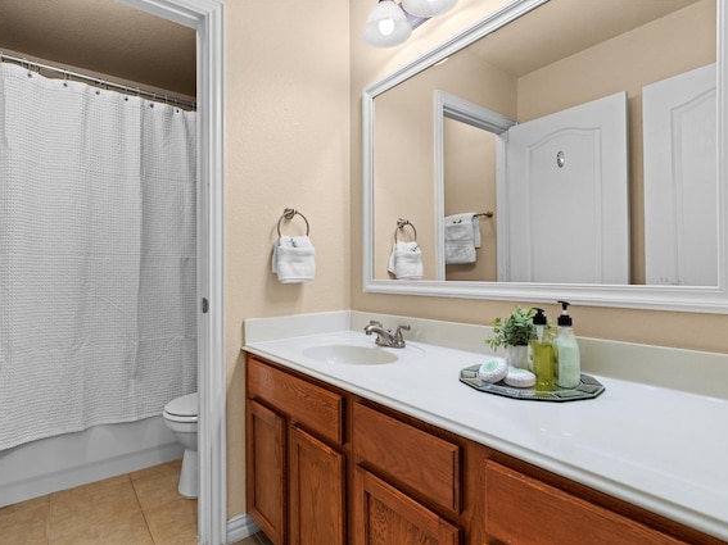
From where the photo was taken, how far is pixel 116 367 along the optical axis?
221 centimetres

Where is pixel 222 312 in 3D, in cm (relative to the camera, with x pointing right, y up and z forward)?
(-55, -15, 157)

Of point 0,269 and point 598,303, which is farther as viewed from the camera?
point 0,269

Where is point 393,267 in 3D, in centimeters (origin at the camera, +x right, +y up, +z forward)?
(13, 2, 178)

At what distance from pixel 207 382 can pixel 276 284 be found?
47cm

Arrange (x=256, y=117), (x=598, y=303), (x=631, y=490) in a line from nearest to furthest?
(x=631, y=490) < (x=598, y=303) < (x=256, y=117)

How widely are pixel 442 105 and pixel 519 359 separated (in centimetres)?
100

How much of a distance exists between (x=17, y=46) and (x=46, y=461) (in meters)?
2.31

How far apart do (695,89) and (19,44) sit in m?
3.18

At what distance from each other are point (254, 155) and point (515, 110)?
99cm

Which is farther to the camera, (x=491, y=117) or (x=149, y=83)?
(x=149, y=83)

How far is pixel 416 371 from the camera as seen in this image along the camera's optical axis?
1170 mm

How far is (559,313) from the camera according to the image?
1220 millimetres

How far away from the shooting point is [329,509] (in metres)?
1.18

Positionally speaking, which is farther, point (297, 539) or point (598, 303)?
point (297, 539)

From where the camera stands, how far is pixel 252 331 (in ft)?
5.40

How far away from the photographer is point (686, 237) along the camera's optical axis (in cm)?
99

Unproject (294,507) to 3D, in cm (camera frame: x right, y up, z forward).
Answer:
(-23, -77, 135)

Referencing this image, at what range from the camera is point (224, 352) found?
1.59 metres

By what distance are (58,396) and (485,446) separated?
2.19 m

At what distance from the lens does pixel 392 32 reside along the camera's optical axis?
1570 mm

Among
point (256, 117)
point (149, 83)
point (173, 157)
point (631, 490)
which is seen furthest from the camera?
point (149, 83)

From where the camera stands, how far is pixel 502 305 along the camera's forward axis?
1361 mm
